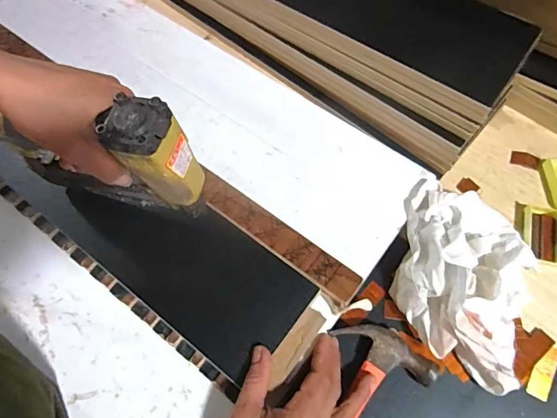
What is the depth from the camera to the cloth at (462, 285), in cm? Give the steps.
Edges: (476, 192), (477, 383)
Actual span parallel to the image plane ~ 18.6 cm
Apparent span = sqrt((477 - 476)**2 + (383 - 192)**2) = 191 px
Focal length ~ 410 px
Depth = focal length * actual span / apparent span = 410 * 18.6 / 191 = 39.9 cm
